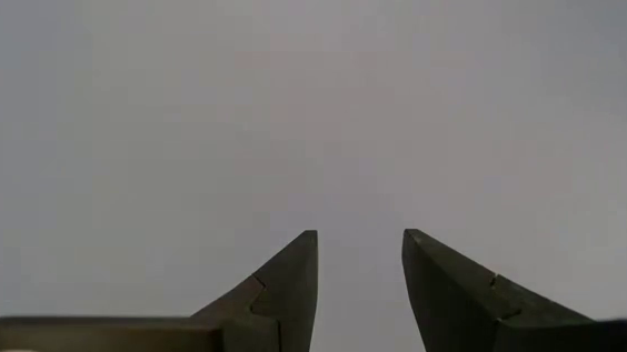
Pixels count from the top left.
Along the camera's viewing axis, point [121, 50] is 15.6 cm out.
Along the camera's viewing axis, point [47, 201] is 15.0 cm out.
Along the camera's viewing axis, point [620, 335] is 3.5 cm out.
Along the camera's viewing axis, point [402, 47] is 17.8 cm out.
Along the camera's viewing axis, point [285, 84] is 16.8 cm out.
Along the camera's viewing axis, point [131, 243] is 15.4 cm out.
